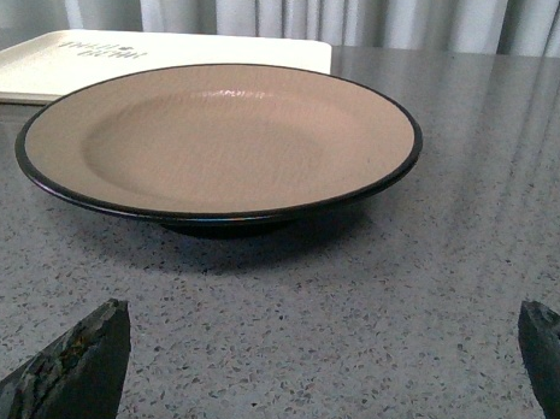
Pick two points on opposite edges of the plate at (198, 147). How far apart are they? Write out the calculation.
Real span ~ 20.1 cm
Opposite edges: (16, 149), (420, 149)
Span in the image = 420 - 16 = 404 px
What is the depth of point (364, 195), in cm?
20.5
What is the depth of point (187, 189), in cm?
27.2
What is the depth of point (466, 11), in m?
0.656
